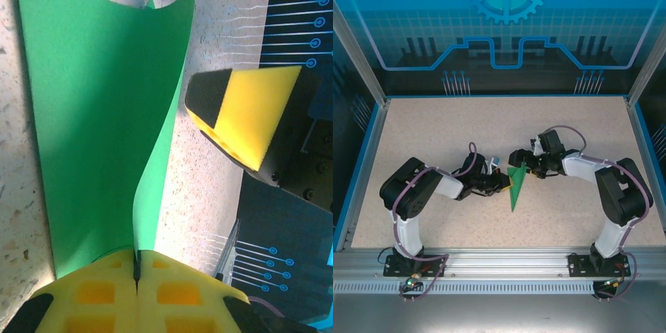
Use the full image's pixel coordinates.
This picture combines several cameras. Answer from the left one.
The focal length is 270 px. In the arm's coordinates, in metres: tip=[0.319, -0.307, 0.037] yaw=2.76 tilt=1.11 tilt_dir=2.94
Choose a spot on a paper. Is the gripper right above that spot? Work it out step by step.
Paper: at (100, 133)
Where the gripper would land: (78, 245)
Offset right in the image: about 0.016 m
Offset up in the image: about 0.041 m
Image right, in the arm's axes = (cos(yaw), sin(yaw)) = (cos(2.76), sin(2.76)) = (-0.928, 0.372)
Image up, in the arm's axes = (-sin(yaw), cos(yaw)) = (-0.372, -0.928)
Move = offset right * image right + offset up * image up = 0.016 * (-0.928, 0.372) + 0.041 * (-0.372, -0.928) = (-0.030, -0.032) m
New position = tip + move = (0.319, -0.307) + (-0.030, -0.032) = (0.289, -0.339) m
Length of the move = sqrt((-0.030)^2 + (-0.032)^2) = 0.044 m
Lined up (within 0.02 m)? 0.044 >= 0.02, so no
